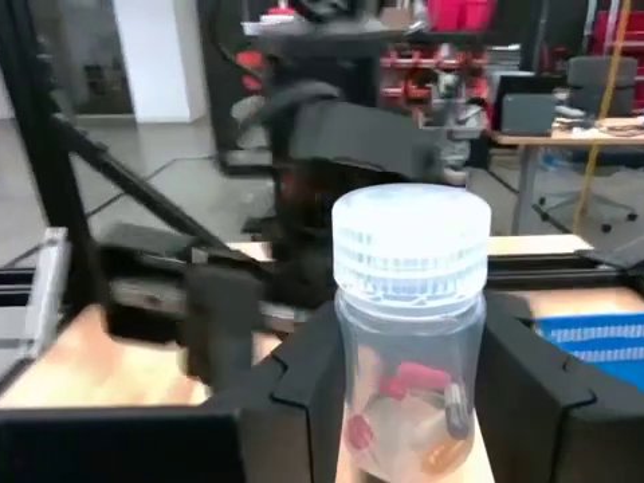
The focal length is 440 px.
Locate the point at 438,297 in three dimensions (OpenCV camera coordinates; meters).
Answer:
(0.020, 0.010, 0.073)

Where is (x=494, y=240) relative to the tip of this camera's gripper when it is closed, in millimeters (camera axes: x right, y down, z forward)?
(265, -20, 578)

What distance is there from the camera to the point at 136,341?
0.202 metres

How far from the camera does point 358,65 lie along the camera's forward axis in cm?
19.7

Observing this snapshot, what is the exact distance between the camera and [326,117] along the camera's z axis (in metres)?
0.157

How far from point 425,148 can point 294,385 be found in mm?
118

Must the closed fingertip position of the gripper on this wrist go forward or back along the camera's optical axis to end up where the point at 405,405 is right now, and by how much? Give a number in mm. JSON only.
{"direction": "back", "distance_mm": 26}

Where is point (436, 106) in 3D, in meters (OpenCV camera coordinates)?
(0.553, -0.644, 2.011)

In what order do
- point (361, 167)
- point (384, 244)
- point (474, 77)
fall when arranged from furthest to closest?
point (474, 77) → point (361, 167) → point (384, 244)

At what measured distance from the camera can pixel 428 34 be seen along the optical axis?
1916 millimetres

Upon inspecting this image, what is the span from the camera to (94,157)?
0.516 metres

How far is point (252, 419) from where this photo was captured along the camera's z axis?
1.61 inches

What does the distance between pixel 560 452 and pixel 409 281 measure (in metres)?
0.033

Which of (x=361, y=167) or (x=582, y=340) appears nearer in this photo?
(x=361, y=167)

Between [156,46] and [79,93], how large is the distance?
1.159 meters

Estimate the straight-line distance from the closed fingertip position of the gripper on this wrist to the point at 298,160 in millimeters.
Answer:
73

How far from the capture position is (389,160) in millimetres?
152

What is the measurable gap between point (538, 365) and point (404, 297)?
2.4 cm

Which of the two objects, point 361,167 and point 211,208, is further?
point 211,208

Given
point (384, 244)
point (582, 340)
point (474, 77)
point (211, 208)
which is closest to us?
point (384, 244)

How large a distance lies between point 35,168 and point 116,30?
5159mm

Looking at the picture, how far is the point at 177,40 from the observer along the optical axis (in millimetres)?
4709

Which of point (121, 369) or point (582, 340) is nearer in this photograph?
point (582, 340)

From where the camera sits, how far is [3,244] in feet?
9.621

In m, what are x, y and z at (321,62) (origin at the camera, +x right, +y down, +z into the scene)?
(0.000, -0.081, 0.195)

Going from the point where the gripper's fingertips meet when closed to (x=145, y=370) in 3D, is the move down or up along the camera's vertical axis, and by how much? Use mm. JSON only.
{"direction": "down", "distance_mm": 115}

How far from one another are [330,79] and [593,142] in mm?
2142
